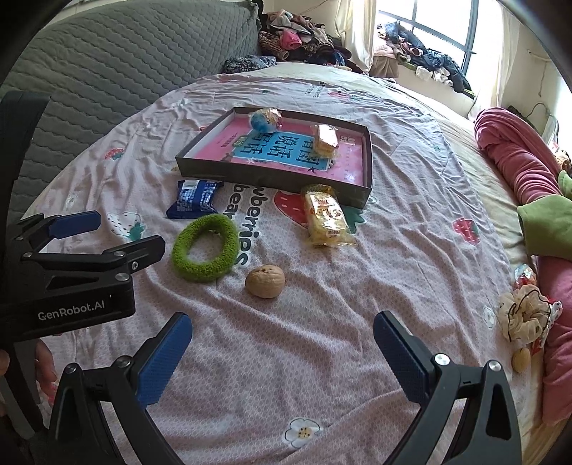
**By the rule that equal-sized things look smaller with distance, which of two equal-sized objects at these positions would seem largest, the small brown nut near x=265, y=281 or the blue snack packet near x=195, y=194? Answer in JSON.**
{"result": "the small brown nut"}

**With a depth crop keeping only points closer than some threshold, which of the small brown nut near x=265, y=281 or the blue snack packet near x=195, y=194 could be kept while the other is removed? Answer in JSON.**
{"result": "the small brown nut"}

